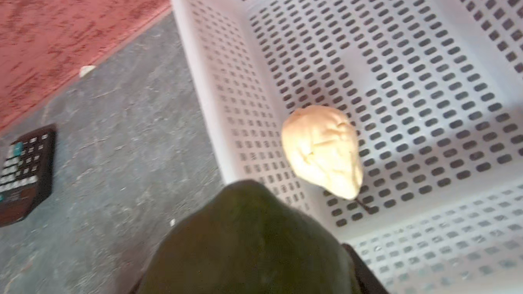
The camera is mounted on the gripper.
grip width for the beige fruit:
60 mm.
